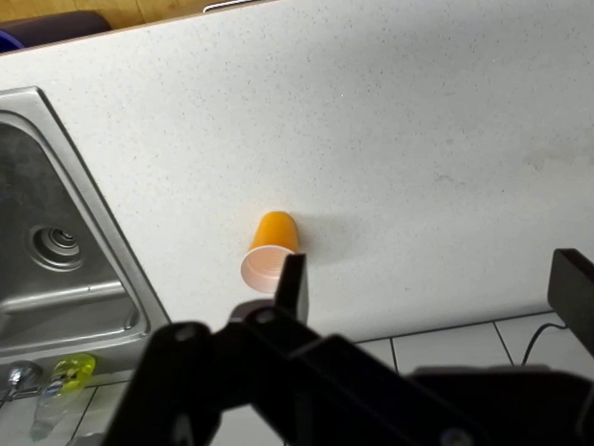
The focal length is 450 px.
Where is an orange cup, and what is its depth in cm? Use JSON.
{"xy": [275, 243], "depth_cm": 61.6}
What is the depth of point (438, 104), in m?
0.641
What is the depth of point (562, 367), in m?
0.781
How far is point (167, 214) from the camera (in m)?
0.716
